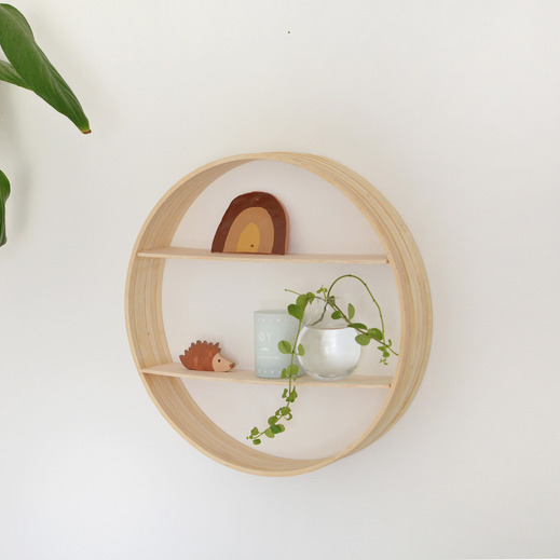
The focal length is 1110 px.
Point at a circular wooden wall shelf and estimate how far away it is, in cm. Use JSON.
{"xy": [154, 327], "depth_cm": 165.7}
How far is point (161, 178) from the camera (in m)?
1.667
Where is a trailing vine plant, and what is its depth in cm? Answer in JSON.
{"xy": [298, 350], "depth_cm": 149.6}
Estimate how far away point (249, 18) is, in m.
1.597
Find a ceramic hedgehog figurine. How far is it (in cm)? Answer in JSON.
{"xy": [205, 357], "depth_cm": 158.2}
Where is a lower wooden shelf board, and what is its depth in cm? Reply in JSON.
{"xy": [251, 378], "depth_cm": 152.9}
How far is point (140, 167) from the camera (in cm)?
167.7
